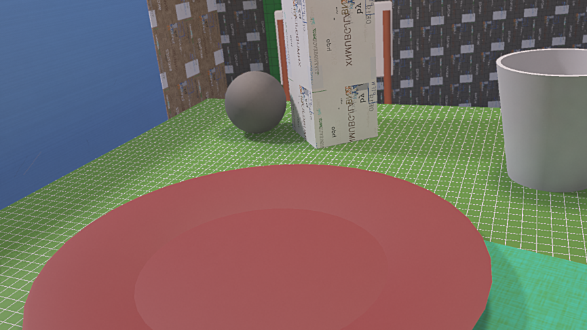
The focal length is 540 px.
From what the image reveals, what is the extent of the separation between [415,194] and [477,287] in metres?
0.114

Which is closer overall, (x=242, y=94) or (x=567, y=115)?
(x=567, y=115)

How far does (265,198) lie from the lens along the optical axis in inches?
16.40

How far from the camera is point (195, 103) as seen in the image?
1.900 m

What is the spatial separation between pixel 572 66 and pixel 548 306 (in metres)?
0.230

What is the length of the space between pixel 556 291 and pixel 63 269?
11.36 inches

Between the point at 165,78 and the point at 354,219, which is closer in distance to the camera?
the point at 354,219

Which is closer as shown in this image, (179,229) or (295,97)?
(179,229)

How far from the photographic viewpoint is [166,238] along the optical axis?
14.83 inches

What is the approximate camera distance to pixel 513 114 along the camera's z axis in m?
0.398

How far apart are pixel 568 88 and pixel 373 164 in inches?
6.80

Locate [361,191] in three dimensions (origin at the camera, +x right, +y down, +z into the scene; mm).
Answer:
(51, 20, 404)

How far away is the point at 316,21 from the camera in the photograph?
48.3 cm

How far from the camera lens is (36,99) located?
1.907 feet

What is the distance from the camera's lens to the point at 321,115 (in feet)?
1.694

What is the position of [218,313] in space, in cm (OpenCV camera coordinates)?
(-4.1, 8.2, 29.5)

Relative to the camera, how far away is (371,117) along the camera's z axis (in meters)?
0.535

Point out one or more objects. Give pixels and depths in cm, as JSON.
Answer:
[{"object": "ball", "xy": [255, 102], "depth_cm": 54.6}, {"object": "plate", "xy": [270, 258], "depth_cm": 34.3}, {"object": "cup", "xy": [545, 118], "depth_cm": 37.8}]
